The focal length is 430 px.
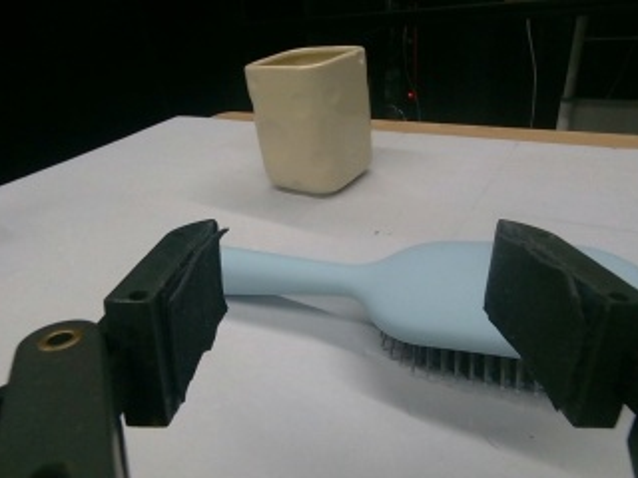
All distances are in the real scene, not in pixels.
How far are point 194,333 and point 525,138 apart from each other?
18.91 inches

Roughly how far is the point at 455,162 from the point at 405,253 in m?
0.213

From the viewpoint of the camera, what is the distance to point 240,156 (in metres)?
0.489

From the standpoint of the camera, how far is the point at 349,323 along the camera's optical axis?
0.763 feet

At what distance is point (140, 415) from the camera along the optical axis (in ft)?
0.244

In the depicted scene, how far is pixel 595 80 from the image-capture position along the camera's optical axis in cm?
140.0

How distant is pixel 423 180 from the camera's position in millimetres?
372

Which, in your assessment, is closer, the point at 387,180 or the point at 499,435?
the point at 499,435

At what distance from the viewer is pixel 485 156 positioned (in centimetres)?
39.9

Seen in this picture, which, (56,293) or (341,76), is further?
(341,76)

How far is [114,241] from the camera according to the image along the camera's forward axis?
1.138ft

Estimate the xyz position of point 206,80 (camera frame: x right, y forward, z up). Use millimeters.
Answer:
(-358, 1379, 506)

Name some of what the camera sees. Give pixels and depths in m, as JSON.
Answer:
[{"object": "cup", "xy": [312, 118], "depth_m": 0.329}, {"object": "brush", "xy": [417, 289], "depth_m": 0.189}]

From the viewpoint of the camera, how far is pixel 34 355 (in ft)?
0.205

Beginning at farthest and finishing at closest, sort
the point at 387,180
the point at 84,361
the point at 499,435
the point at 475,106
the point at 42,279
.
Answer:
the point at 475,106 → the point at 387,180 → the point at 42,279 → the point at 499,435 → the point at 84,361

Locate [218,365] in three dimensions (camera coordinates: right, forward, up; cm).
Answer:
(-5.1, 21.8, -6.4)

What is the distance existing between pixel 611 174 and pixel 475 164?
0.339 feet

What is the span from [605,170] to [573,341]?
33.5cm
